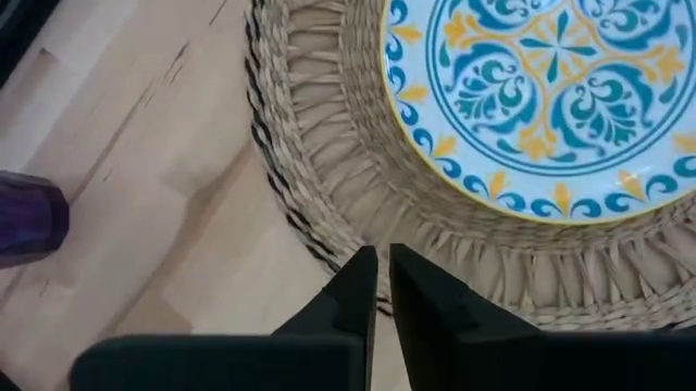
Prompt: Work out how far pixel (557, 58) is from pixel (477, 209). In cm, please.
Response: 9.8 centimeters.

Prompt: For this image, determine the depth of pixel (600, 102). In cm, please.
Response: 19.9 centimeters.

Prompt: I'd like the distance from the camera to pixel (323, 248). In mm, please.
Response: 231 millimeters.

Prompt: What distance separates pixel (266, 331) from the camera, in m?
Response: 0.235 meters.

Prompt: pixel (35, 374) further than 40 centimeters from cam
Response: No.

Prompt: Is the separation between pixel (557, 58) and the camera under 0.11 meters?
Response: No.

